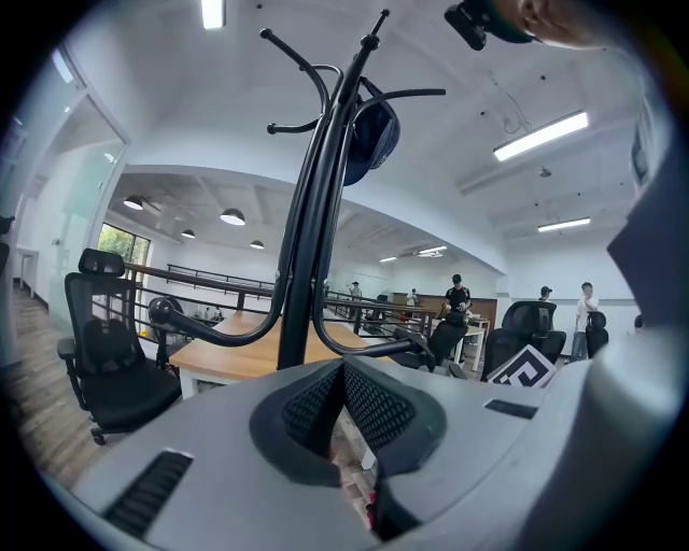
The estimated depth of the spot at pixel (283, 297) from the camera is 0.17 m.
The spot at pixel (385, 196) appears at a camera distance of 2.21 m.
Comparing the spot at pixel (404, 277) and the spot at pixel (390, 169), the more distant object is the spot at pixel (404, 277).
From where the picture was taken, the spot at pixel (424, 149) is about 2.18 m away.
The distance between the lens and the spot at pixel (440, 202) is 2.70 m.
